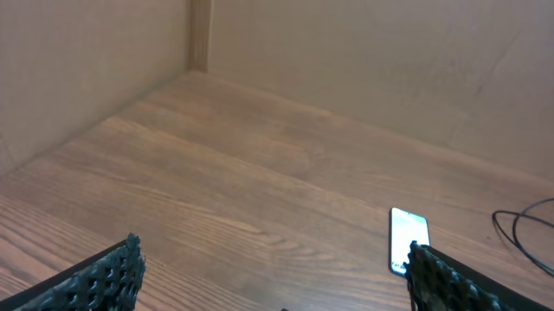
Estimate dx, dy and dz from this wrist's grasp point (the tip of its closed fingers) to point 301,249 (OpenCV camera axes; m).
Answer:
(0.041, 0.127, 0.389)

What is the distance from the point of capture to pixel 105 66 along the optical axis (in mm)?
633

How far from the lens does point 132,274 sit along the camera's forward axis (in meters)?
0.088

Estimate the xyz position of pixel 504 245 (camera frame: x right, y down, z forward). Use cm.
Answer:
(46.9, 18.6, 57.6)

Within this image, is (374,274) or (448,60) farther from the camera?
(448,60)

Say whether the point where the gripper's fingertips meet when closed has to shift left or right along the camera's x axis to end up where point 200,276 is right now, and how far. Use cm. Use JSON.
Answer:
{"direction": "left", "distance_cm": 11.5}

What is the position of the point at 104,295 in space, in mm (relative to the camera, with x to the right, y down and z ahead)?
(-48, 39, 78)

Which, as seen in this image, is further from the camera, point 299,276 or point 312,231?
point 312,231

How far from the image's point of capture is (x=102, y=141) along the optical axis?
610mm

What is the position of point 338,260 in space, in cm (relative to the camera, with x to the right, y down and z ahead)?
(10.4, 17.8, 47.9)

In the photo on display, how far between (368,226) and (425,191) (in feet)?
0.719

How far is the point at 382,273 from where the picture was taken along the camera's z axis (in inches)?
18.69

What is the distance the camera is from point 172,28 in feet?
2.704

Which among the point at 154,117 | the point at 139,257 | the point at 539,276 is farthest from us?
the point at 154,117

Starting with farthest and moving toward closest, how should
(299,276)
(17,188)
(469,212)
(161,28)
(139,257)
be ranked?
(161,28) → (469,212) → (17,188) → (299,276) → (139,257)

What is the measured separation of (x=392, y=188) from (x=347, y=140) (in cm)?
19.3

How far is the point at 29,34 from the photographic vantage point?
1.530 feet

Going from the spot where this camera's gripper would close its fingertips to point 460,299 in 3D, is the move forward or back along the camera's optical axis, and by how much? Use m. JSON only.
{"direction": "back", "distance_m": 0.024}

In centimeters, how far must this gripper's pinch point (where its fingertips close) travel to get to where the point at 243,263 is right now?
37.9

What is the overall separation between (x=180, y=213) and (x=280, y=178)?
0.223 m

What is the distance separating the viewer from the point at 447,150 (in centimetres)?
84.4

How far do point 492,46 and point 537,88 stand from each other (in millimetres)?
169

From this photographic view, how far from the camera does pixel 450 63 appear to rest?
2.444 feet

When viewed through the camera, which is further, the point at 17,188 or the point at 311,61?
the point at 311,61

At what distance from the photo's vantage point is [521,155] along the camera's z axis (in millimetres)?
823

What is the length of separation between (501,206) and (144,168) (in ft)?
2.718

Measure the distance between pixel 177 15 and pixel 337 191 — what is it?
0.686m
